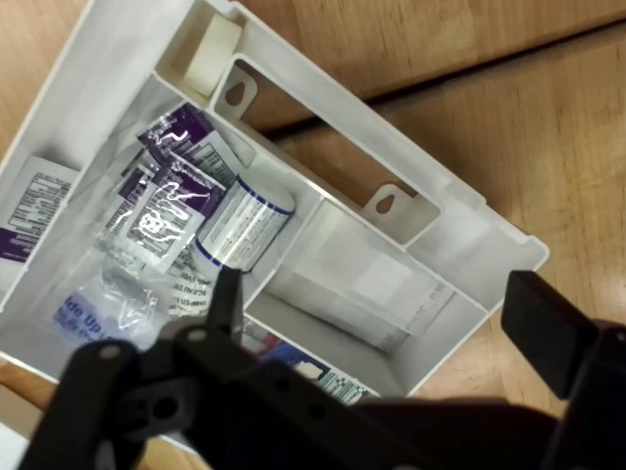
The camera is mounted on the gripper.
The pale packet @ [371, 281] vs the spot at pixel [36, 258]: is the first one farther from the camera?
Yes

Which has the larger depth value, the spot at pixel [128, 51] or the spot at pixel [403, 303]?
spot at pixel [403, 303]

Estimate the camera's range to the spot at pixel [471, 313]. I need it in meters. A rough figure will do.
0.25

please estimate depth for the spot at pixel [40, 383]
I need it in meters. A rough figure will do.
0.29

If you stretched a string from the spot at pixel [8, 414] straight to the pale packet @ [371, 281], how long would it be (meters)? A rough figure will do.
0.23

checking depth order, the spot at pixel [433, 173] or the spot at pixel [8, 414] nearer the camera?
spot at pixel [433, 173]

